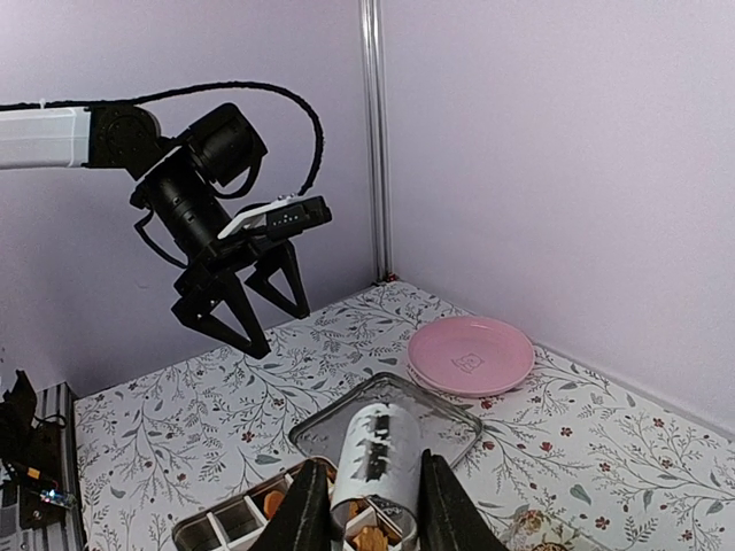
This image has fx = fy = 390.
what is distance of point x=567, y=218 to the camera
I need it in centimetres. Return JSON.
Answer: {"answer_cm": 53.1}
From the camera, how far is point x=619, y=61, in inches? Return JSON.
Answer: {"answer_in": 15.3}
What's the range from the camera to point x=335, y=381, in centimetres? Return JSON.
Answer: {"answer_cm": 56.9}
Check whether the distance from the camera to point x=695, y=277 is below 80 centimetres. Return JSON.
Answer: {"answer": true}
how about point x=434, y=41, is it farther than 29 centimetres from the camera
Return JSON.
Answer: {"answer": true}
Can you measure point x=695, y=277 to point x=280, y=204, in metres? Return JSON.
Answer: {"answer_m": 0.510}
